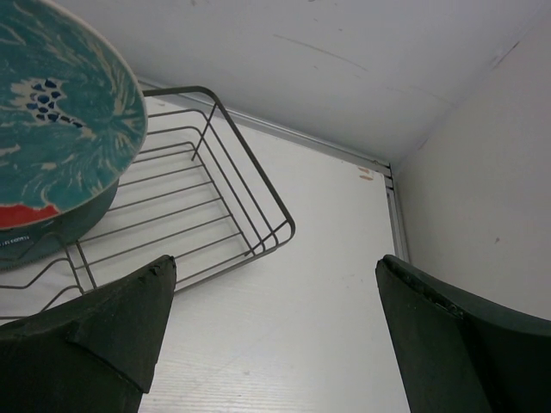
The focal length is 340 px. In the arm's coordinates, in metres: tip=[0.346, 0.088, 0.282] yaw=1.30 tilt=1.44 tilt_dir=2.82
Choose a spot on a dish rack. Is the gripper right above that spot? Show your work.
Dish rack: pixel (198, 201)
Where the gripper would land: (185, 367)
Offset right in the picture ≈ -0.013 m (measured in the arm's xy plane; from this camera angle, the point appears right of the landing spot)
Offset up in the picture ≈ 0.218 m
Picture right, in the arm's axes = (cos(yaw), sin(yaw)) = (cos(1.30), sin(1.30)) = (0.267, 0.964)
Picture up, in the arm's axes = (-sin(yaw), cos(yaw)) = (-0.964, 0.267)
Move = offset right × picture right + offset up × picture up = -0.013 × (0.267, 0.964) + 0.218 × (-0.964, 0.267) = (-0.214, 0.046) m
Goal = tip + move = (0.346, 0.088) + (-0.214, 0.046) = (0.132, 0.134) m
Length of the move = √((-0.214)² + 0.046²) = 0.219 m
Lined up (within 0.02 m)? 0.219 ≥ 0.02, so no
